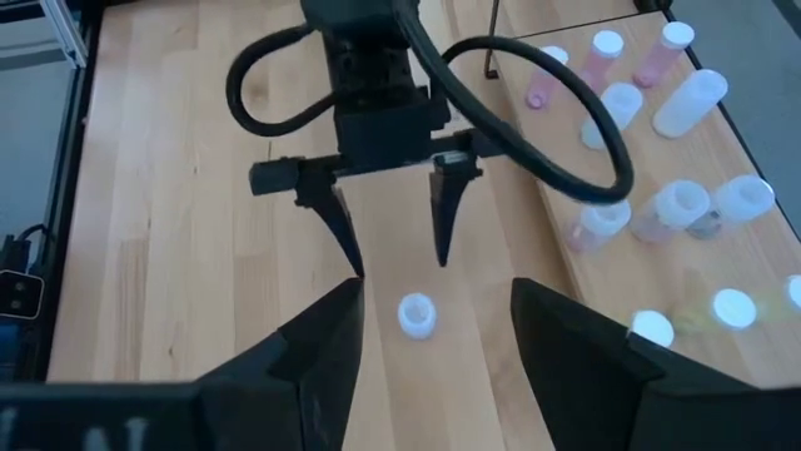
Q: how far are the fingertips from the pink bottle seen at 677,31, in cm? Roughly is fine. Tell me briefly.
My estimate: 40 centimetres.
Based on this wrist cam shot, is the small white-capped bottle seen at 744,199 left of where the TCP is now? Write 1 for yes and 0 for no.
0
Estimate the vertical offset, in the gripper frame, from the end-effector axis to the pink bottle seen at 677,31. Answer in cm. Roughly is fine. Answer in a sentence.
The TCP, moving up or down in the end effector's frame to center on the pink bottle seen at 677,31, needs to go 9 centimetres up.
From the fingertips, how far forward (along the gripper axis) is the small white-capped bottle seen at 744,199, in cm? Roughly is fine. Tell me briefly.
20 centimetres ahead.
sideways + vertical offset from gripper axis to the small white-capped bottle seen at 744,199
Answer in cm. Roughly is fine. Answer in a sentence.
Move 25 centimetres to the right and 4 centimetres down.
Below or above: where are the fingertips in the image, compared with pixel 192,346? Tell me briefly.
The fingertips appear above pixel 192,346 in the image.
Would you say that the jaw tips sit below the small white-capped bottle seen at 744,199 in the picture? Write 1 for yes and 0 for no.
1.
